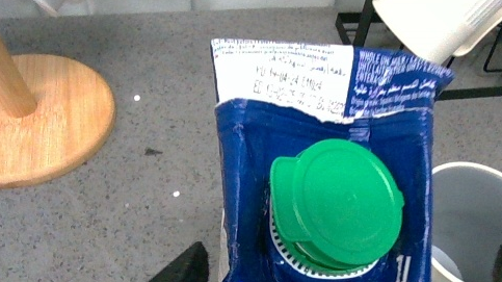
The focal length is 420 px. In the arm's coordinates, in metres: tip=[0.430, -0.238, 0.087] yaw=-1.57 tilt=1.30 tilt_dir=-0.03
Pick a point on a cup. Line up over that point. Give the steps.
Cup: pixel (486, 211)
Where the gripper would land: (350, 259)
Gap right in the image ~ 0.114 m
Gap up in the image ~ 0.109 m
Image right, in the arm's axes = (cos(yaw), sin(yaw)) = (cos(-1.57), sin(-1.57)) = (0.001, -1.000)
Image up, in the arm's axes = (-sin(yaw), cos(yaw)) = (1.000, 0.001)
Move = gap right * image right + gap up * image up = 0.114 * (0.001, -1.000) + 0.109 * (1.000, 0.001) = (0.109, -0.114) m
Goal = tip + move = (0.430, -0.238) + (0.109, -0.114) = (0.539, -0.352) m
Length of the move = sqrt(0.109**2 + (-0.114)**2) = 0.158 m
Already lined up (within 0.02 m)? 0.158 >= 0.02, so no
